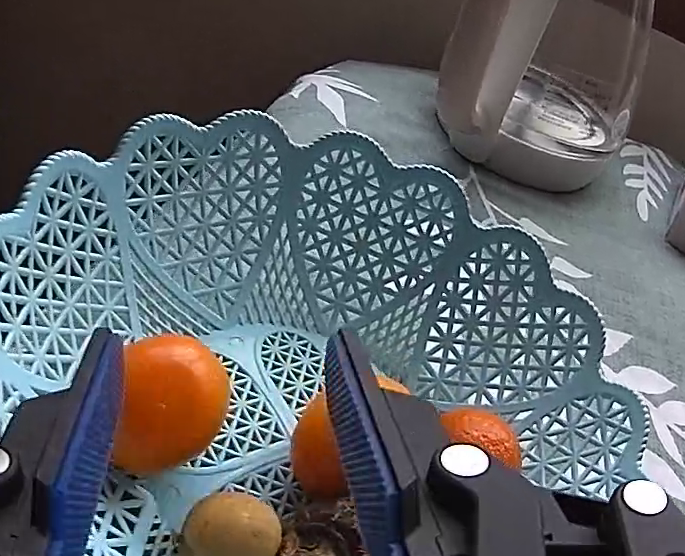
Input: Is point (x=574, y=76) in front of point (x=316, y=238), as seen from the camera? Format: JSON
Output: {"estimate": false}
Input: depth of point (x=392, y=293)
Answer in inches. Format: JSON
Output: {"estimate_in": 9.8}
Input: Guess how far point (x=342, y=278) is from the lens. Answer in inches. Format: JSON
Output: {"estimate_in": 9.7}
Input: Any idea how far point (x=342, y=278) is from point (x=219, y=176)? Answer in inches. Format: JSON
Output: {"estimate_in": 2.5}
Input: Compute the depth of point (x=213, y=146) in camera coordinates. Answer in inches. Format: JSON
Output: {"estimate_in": 8.4}
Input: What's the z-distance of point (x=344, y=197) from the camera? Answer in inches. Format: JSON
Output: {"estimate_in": 9.6}
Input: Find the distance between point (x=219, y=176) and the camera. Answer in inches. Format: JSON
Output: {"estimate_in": 8.6}
